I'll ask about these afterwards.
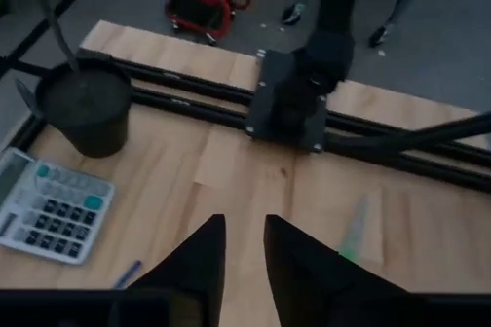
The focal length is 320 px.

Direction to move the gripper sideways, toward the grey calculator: left.
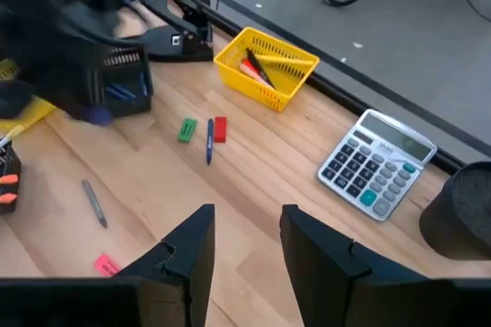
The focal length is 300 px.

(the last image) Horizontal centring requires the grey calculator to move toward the left.
